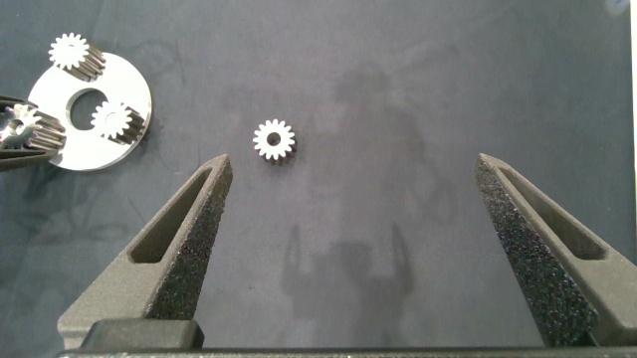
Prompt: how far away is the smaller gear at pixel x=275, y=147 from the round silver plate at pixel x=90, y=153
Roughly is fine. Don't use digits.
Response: Eight inches

